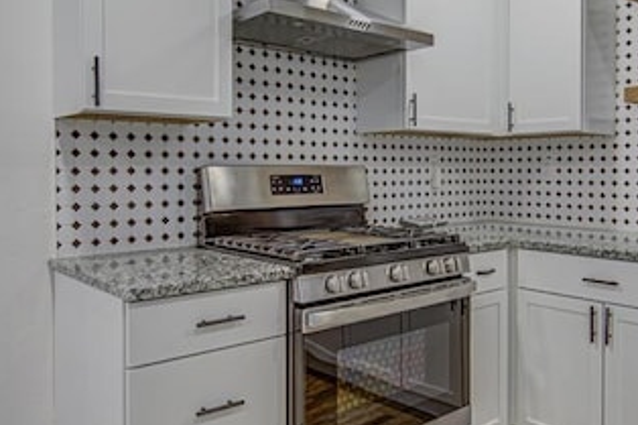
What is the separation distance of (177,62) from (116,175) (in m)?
0.49

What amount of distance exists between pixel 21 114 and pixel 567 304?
2.18m

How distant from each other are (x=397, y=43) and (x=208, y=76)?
0.88 m

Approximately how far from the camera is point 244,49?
2607 mm

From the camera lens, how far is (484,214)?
3.60 m

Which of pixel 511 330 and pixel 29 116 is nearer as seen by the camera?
pixel 29 116

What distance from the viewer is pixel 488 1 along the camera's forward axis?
2971mm

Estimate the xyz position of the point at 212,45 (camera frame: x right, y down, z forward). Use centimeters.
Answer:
(-36, -58, 219)

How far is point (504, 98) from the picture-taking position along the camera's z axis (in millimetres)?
3035

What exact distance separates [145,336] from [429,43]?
1655 millimetres

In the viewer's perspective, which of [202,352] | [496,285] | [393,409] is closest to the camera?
[202,352]

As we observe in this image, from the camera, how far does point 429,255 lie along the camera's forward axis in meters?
2.32

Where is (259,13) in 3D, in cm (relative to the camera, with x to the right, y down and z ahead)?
(-20, -69, 217)

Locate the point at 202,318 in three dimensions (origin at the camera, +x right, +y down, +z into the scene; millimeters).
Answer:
(-325, 299, 1837)

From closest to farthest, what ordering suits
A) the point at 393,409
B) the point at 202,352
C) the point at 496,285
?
the point at 202,352 → the point at 393,409 → the point at 496,285

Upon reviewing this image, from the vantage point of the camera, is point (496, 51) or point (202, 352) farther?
point (496, 51)

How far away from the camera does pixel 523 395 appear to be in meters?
2.75

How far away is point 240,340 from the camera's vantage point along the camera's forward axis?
1913 millimetres

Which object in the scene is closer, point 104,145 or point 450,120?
point 104,145

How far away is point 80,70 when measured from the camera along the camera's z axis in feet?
6.53

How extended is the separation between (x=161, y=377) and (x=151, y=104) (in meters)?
0.86

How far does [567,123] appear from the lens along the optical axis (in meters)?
2.80

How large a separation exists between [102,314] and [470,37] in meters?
2.05
